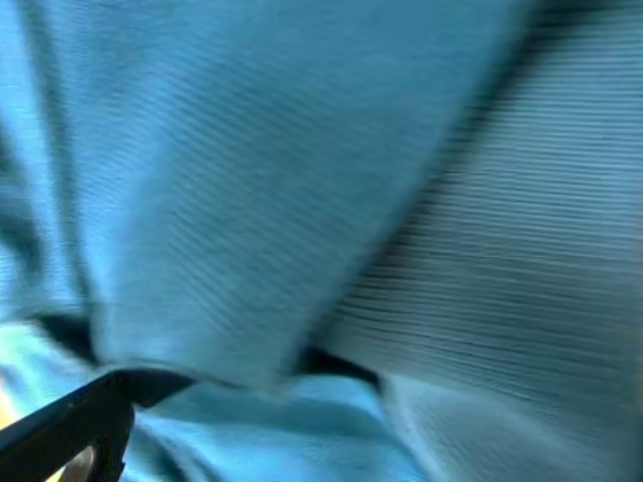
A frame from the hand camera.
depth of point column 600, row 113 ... 7.2 cm.
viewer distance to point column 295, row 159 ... 9.0 cm.
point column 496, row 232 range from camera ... 8.1 cm.
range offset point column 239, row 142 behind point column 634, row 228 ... 2.3 cm.
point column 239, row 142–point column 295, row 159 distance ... 1.4 cm.
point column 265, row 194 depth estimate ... 9.3 cm.
